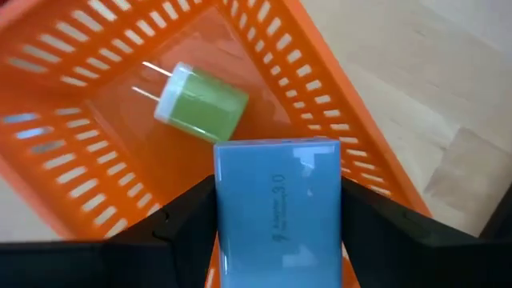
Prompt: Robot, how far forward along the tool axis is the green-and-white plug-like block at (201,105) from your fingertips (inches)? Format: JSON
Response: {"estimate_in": 1.1}

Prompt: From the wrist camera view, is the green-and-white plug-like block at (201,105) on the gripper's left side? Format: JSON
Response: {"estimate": true}

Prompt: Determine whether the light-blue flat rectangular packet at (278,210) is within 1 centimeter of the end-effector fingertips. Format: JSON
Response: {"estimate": false}

